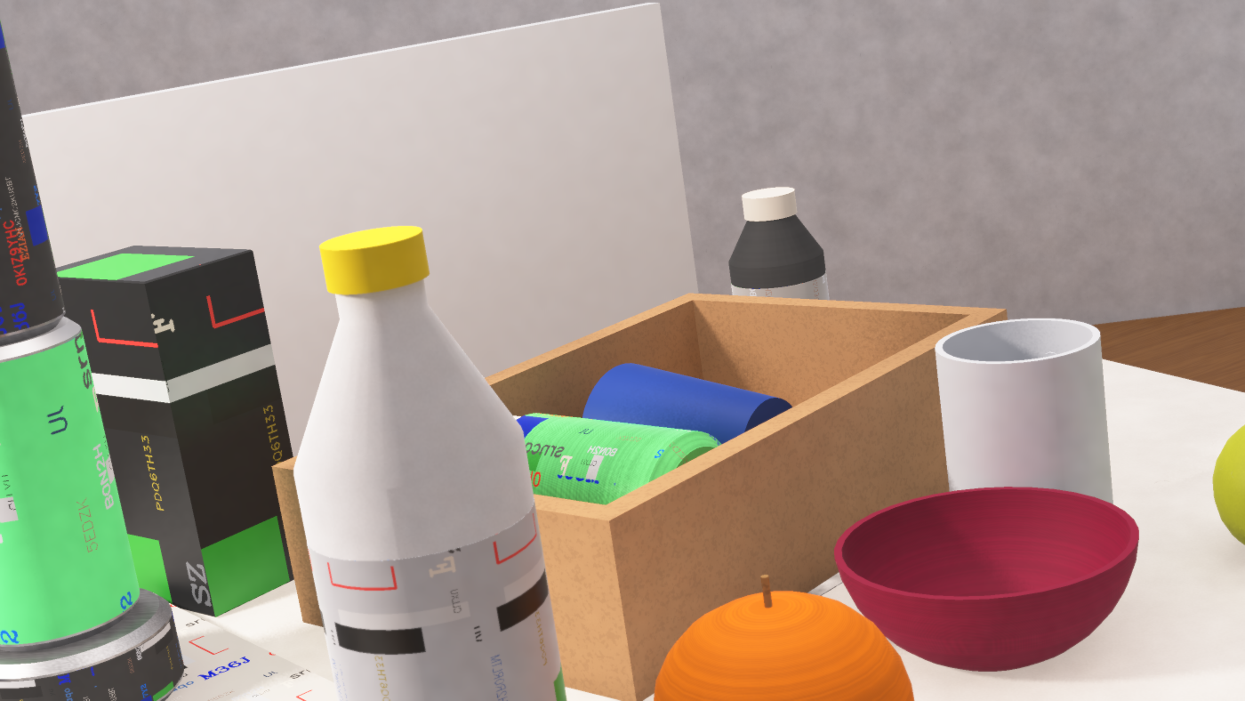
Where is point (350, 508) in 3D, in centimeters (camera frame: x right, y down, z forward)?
(-7.7, 4.5, 51.4)

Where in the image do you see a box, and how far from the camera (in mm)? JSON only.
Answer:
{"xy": [188, 417], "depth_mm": 828}

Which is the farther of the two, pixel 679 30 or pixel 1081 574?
pixel 679 30

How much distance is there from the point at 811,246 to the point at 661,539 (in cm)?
36.2

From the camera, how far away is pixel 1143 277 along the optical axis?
3319 millimetres

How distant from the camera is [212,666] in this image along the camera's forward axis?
76.7 cm

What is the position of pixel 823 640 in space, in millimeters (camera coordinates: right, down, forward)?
(61, 88, 555)

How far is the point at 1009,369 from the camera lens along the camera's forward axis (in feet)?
2.398

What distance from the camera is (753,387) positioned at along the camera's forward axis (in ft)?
3.258

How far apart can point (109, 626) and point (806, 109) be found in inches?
104.87

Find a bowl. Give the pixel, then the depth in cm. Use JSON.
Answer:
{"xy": [985, 562], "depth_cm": 74.0}

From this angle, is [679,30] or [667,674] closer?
[667,674]

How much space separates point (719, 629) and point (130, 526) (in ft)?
1.330

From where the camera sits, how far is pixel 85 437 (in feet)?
2.340

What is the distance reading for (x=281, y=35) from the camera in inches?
130.20

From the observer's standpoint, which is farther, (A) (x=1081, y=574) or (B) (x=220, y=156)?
(B) (x=220, y=156)

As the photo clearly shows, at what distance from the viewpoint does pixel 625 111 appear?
1438 mm

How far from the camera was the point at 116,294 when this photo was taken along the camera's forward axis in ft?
2.700

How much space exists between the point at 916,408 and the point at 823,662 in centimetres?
30.2
